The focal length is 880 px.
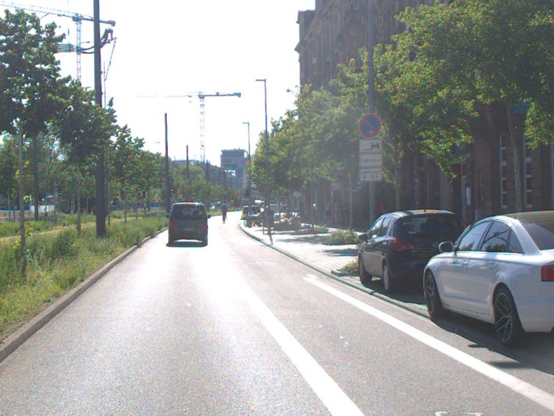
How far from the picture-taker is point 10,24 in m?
17.3

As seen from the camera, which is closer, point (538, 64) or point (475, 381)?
point (475, 381)

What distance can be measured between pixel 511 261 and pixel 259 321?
3.66m

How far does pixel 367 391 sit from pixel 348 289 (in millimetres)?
10147

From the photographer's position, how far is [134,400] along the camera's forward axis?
698 centimetres

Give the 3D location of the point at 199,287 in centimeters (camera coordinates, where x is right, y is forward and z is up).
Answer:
(-156, 1760, -151)

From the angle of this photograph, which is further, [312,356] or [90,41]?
[90,41]

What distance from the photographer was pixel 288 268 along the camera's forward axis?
23554mm

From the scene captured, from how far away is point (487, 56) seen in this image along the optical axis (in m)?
17.5

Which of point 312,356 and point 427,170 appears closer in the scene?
point 312,356

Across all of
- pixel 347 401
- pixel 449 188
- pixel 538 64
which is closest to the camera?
pixel 347 401

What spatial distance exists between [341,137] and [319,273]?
14360 millimetres

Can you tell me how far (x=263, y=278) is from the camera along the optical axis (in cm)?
2002

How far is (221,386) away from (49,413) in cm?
172

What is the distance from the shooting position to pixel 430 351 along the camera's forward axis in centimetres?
993

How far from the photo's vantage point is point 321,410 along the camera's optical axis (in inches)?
268

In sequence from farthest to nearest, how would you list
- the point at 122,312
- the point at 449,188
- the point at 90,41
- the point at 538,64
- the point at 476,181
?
the point at 449,188
the point at 476,181
the point at 90,41
the point at 538,64
the point at 122,312

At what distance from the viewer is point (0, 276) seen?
48.5 ft

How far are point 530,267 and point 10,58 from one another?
10.8m

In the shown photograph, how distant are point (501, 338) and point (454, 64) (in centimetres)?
842

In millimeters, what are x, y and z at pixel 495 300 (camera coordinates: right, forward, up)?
(2570, 10653, -1037)

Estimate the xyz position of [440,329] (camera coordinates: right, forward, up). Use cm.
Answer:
(214, 1183, -152)

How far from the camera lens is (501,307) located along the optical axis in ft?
33.9
